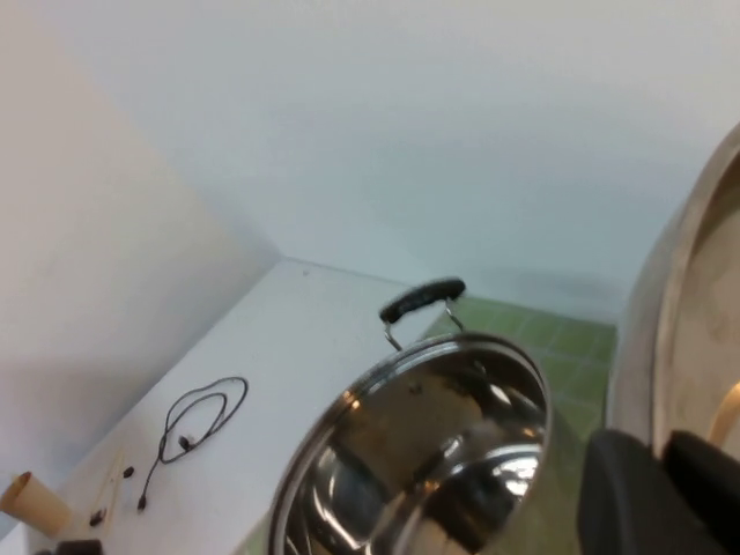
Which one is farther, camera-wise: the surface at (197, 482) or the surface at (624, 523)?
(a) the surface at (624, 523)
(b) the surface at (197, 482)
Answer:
(b)
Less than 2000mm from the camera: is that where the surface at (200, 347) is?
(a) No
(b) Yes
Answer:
(b)
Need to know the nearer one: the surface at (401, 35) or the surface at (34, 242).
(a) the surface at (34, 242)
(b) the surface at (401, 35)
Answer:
(b)
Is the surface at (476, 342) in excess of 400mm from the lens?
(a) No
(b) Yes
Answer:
(b)
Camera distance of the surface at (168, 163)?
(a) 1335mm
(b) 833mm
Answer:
(a)
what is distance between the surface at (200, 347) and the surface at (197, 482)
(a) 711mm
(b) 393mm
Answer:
(b)
